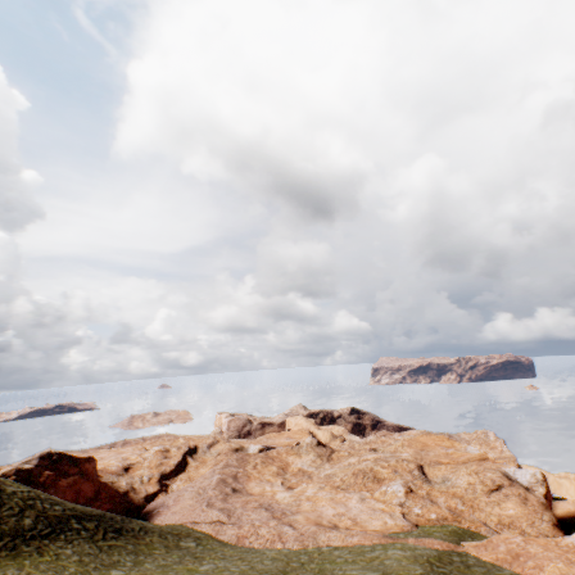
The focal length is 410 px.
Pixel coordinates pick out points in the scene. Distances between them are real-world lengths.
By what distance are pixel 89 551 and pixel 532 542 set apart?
1054 inches

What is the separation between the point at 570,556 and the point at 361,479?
23.8 m

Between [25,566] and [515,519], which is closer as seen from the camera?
[25,566]

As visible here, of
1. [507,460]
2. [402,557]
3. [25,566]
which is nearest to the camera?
[25,566]

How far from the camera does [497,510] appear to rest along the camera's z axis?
3515cm

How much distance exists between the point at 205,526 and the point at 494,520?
87.3ft

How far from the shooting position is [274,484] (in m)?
46.3

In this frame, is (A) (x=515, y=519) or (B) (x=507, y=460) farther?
(B) (x=507, y=460)

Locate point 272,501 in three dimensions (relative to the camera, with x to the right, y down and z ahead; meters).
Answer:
(-1.35, 21.65, 38.13)

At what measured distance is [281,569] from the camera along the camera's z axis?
2158 cm

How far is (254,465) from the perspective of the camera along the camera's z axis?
52.9m

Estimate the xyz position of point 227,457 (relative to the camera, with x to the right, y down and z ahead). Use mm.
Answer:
(-8671, 26431, 59346)

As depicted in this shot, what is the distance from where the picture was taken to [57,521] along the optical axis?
24.6 meters

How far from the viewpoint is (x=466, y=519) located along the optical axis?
107ft

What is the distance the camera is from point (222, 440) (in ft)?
239

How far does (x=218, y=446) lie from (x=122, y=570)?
5093 cm

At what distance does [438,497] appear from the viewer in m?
36.6

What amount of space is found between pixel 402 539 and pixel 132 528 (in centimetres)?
1954

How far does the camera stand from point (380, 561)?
71.7 feet

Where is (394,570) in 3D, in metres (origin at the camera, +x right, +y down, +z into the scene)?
(5.74, 15.43, 19.64)

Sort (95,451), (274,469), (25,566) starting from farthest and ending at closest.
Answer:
(95,451), (274,469), (25,566)

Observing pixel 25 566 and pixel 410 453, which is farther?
pixel 410 453

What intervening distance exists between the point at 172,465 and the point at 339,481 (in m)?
28.6
